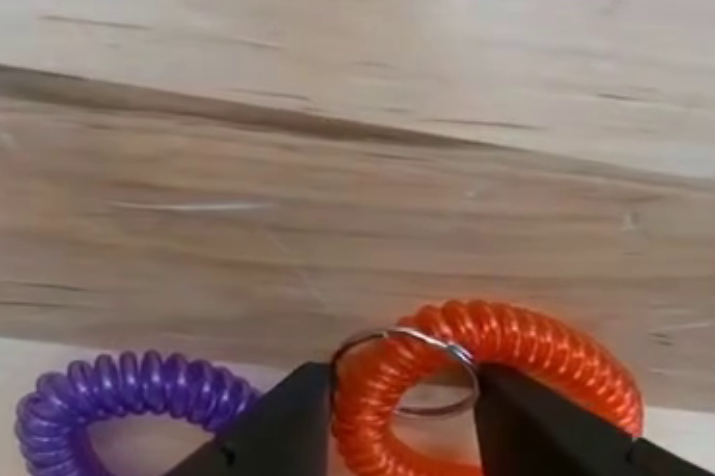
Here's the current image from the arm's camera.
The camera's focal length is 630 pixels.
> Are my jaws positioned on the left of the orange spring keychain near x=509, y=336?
Yes
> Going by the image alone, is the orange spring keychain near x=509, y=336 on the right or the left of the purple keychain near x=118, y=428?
Right
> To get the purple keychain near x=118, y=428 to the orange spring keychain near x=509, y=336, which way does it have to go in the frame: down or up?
Up
